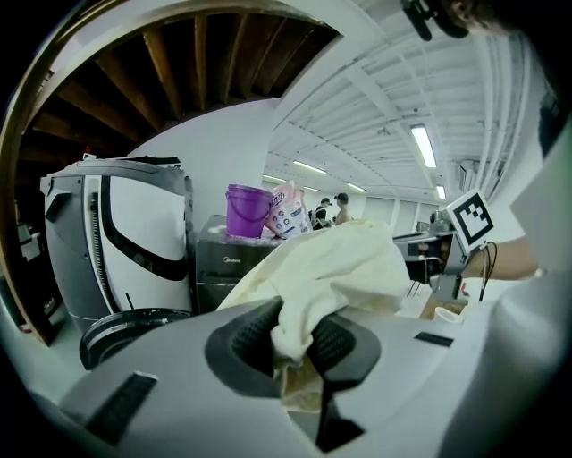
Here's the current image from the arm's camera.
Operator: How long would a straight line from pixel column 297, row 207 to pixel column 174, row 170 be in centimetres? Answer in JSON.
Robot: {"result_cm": 57.5}
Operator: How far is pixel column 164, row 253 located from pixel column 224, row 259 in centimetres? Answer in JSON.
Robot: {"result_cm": 29.7}
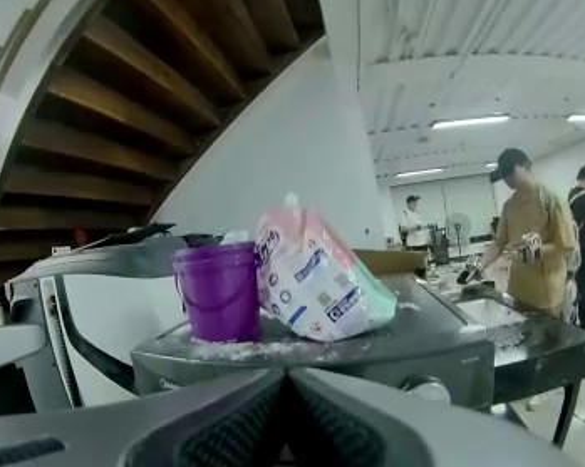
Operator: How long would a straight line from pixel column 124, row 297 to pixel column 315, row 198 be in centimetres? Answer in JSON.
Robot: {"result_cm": 140.0}
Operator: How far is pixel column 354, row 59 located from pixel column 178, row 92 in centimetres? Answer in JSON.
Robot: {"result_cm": 135.7}
